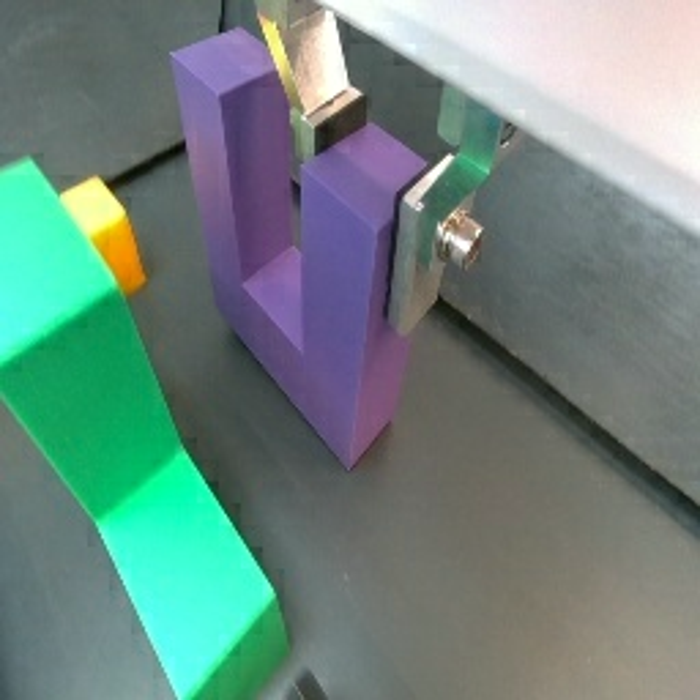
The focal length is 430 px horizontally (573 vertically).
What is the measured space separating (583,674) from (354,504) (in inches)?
3.69

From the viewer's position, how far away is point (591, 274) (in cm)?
19.6

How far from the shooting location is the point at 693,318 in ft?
0.58

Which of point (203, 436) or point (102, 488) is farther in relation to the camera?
point (203, 436)

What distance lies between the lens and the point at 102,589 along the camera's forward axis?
16.3 centimetres

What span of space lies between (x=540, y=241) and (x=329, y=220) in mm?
124

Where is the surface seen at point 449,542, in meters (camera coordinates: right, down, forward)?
(0.044, 0.058, 0.173)

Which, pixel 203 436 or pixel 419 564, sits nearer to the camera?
pixel 419 564

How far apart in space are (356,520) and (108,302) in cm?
11.6

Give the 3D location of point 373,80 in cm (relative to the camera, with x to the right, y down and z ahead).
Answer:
(1.9, -12.6, 26.2)

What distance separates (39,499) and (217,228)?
0.385 ft

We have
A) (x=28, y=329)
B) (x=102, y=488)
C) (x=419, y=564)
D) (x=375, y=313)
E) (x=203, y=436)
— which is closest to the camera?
(x=28, y=329)

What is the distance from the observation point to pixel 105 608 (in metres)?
0.16

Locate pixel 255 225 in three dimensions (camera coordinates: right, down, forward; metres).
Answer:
(-0.039, -0.044, 0.195)

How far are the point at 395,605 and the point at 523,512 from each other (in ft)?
0.21

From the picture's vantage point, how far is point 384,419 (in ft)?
0.65

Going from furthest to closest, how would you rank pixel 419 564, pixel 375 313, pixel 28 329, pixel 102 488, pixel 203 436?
pixel 203 436
pixel 419 564
pixel 375 313
pixel 102 488
pixel 28 329

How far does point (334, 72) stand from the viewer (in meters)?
0.14

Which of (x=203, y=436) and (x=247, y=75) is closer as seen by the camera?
(x=247, y=75)

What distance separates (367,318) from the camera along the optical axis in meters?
0.14

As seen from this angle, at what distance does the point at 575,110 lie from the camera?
0.207 feet

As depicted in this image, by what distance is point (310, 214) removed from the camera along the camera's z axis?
144 millimetres

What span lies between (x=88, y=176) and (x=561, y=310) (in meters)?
0.30
